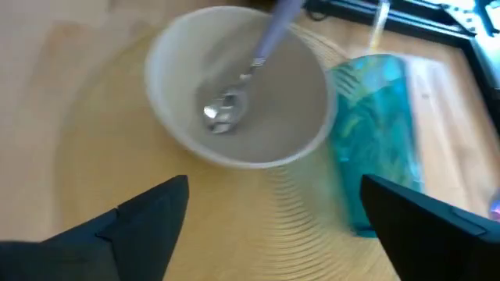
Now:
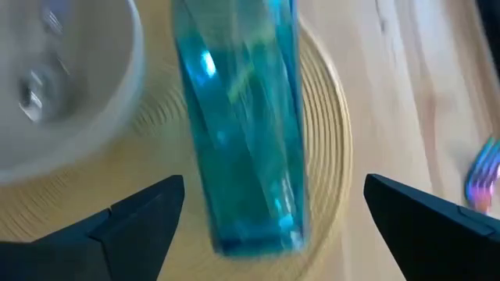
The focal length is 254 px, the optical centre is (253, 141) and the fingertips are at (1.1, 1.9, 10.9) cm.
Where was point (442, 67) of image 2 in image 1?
[464, 129]
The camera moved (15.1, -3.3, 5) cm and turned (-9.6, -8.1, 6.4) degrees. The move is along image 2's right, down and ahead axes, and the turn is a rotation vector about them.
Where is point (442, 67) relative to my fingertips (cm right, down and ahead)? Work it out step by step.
In image 1: (464, 129)
Lens distortion: small
Without the rotation = (464, 129) rotated by (9.6, 8.1, -6.4) degrees = (536, 50)
Shift in x = 536 - 442 = 94 px
Pixels from centre = 536 - 253 = 283 px
Depth = (focal length · move right - pixels from centre · move ahead) / shift = (254 · 15.1 - 283 · 5) / 94 = (3835.4 - 1415) / 94 = 2420.4 / 94 = 25.7 cm
Right of the camera ≈ 19.4 cm
Down from the camera ≈ -7.6 cm
Offset = (right, down, depth) - fingertips = (19.4, -7.6, 25.7) - (1.1, 1.9, 10.9) = (18.3, -9.5, 14.8) cm
Between the fingers? no
